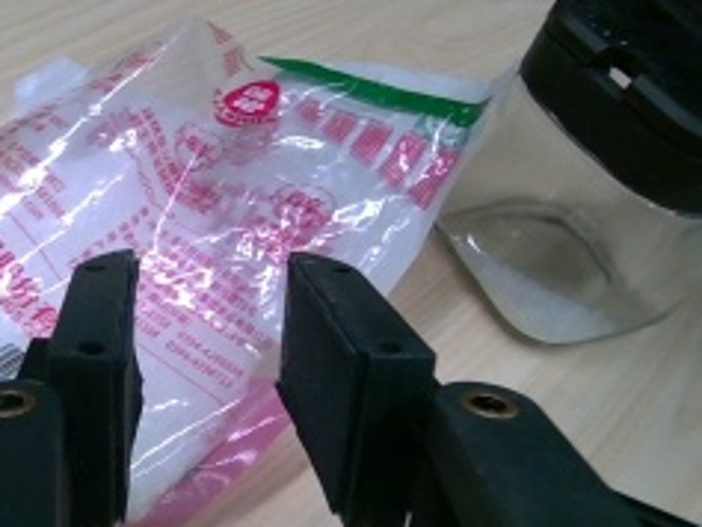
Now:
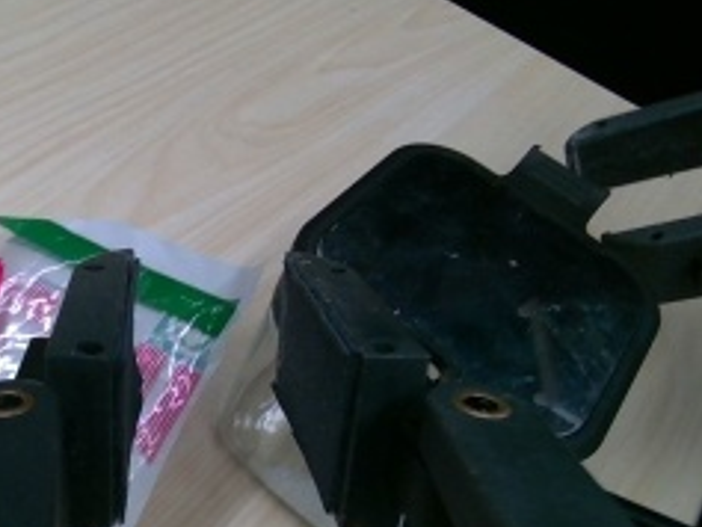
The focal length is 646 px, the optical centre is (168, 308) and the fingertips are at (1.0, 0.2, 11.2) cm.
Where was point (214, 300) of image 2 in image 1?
[463, 105]
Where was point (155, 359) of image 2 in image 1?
[417, 144]
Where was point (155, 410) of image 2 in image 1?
[421, 178]
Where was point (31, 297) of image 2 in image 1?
[304, 106]
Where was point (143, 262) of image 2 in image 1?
[394, 85]
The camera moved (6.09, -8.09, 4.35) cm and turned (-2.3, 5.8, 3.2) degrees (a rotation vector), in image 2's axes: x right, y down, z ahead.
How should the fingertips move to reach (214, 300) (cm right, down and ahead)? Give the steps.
In image 1: (463, 105)
Lens distortion: small
Without the rotation = (463, 105) rotated by (2.3, -5.8, -3.2) degrees = (379, 71)
Parallax in y = 71 - 300 = -229 px
Pixels from centre = 71 - 308 = -237 px
Depth = (focal length × move down - pixels from centre × move ahead) / parallax = (646 × (-8.09) - (-237) × 4.35) / (-229) = (-5226.14 - (-1030.95)) / (-229) = -4195.19 / (-229) = 18.3 cm
Right of the camera = (x - centre x) × depth / focal length = (214 - 168) × 18.3 / 646 = 1.3 cm
Down from the camera = (y - centre y) × depth / focal length = (300 - 308) × 18.3 / 646 = -0.2 cm
From the fingertips = (right, down, depth) - fingertips = (1.3, -0.2, 18.3) - (1.0, 0.2, 11.2) = (0.3, -0.4, 7.1) cm
Between the fingers? no
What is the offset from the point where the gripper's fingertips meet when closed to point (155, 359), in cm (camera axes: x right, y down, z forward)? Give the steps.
In image 1: (417, 144)
Lens distortion: small
Without the rotation = (417, 144) rotated by (2.3, -5.8, -3.2) degrees = (337, 110)
Parallax in y = 110 - 359 = -249 px
Pixels from centre = 110 - 308 = -198 px
Depth = (focal length × move down - pixels from centre × move ahead) / parallax = (646 × (-8.09) - (-198) × 4.35) / (-249) = (-5226.14 - (-861.3)) / (-249) = -4364.84 / (-249) = 17.5 cm
Right of the camera = (x - centre x) × depth / focal length = (155 - 168) × 17.5 / 646 = -0.4 cm
Down from the camera = (y - centre y) × depth / focal length = (359 - 308) × 17.5 / 646 = 1.4 cm
From the fingertips = (right, down, depth) - fingertips = (-0.4, 1.4, 17.5) - (1.0, 0.2, 11.2) = (-1.4, 1.2, 6.3) cm
Between the fingers? no
